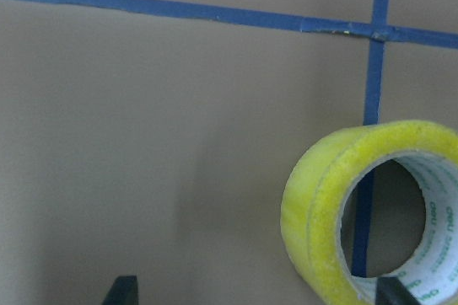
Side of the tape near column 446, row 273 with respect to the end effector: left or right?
Right.

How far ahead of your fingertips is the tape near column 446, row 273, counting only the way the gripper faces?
About 2.1 in.

